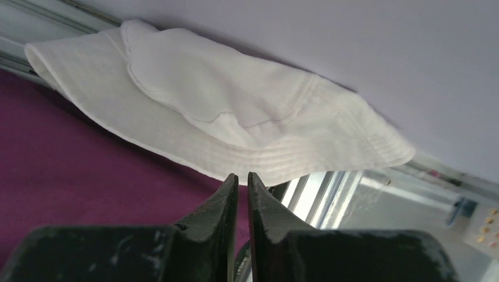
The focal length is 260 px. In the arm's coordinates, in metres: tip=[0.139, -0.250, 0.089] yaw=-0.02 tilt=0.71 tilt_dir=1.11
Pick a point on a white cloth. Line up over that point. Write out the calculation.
White cloth: at (229, 111)
Where the gripper would land: (215, 148)
Offset right in the image ≈ 0.002 m
Offset up in the image ≈ 0.034 m
Image right, in the arm's axes = (cos(yaw), sin(yaw)) = (cos(-0.02), sin(-0.02)) = (1.000, -0.020)
Image up, in the arm's axes = (-sin(yaw), cos(yaw)) = (0.020, 1.000)
Move = offset right × image right + offset up × image up = 0.002 × (1.000, -0.020) + 0.034 × (0.020, 1.000) = (0.003, 0.034) m
Target = tip + move = (0.139, -0.250) + (0.003, 0.034) = (0.142, -0.216) m
Distance to move = √(0.003² + 0.034²) = 0.034 m
Lined up before the move (within 0.02 m)? 0.034 ≥ 0.02, so no
